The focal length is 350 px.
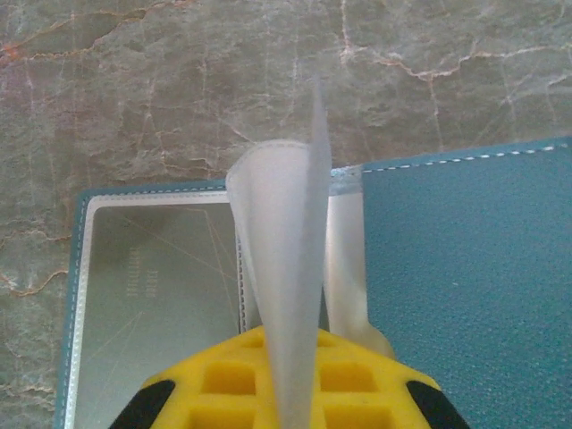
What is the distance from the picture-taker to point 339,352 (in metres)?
0.074

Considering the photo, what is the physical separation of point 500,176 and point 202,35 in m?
0.109

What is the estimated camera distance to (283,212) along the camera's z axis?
7.1 centimetres

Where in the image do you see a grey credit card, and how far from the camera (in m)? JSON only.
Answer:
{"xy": [152, 277], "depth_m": 0.117}

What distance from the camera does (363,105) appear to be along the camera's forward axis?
0.107 m

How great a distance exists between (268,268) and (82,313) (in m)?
0.090

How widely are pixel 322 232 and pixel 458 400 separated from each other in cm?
5.6

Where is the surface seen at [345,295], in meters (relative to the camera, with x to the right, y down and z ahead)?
(0.015, 0.023, 0.094)

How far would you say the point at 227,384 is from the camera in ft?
0.236

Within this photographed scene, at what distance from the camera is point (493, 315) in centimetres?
8.5

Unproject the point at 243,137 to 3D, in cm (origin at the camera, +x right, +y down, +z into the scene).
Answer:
(-1.5, -2.5, 11.6)

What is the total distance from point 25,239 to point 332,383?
0.130 m

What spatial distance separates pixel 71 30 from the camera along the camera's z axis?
0.146m

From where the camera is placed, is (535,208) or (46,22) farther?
(46,22)

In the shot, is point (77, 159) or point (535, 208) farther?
point (77, 159)

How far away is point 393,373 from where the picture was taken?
66 mm

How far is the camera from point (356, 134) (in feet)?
0.347
